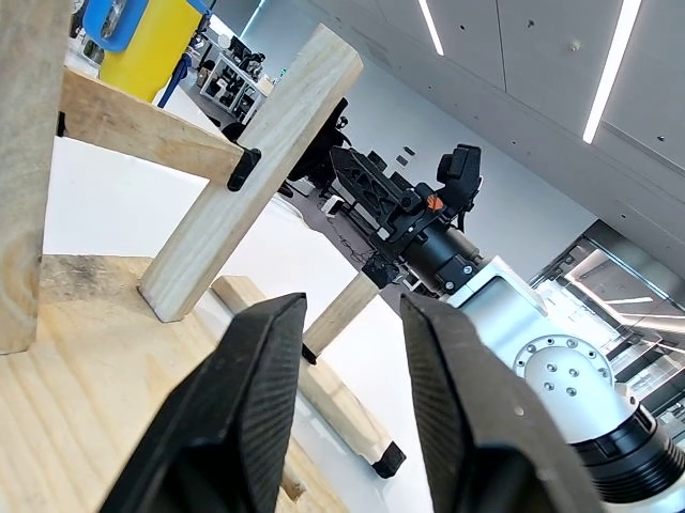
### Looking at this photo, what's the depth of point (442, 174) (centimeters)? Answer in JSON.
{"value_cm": 25.7}

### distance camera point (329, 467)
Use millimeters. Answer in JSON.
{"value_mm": 251}

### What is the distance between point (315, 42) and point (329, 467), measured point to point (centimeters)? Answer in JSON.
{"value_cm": 29.3}

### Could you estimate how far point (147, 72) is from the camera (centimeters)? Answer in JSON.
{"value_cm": 46.2}

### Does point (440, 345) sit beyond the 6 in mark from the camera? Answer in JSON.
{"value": false}

